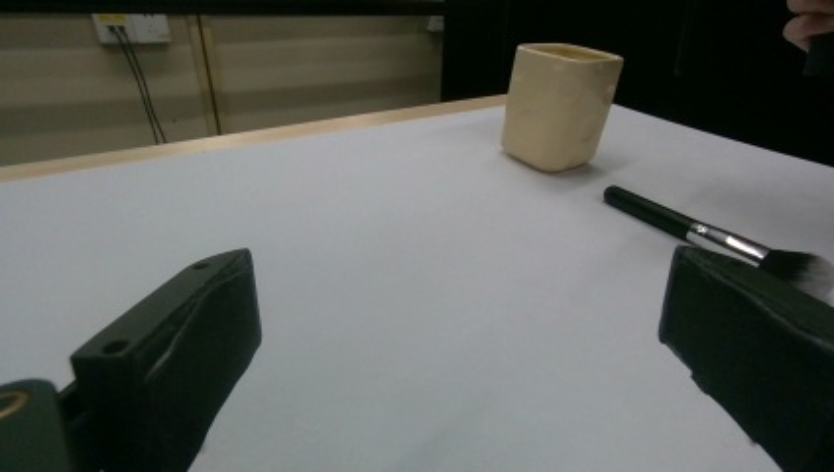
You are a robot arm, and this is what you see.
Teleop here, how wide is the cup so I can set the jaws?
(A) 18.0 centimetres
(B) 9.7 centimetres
(B)

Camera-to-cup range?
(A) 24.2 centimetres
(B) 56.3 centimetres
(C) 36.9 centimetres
(C)

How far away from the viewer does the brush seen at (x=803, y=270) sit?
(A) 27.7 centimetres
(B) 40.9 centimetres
(A)

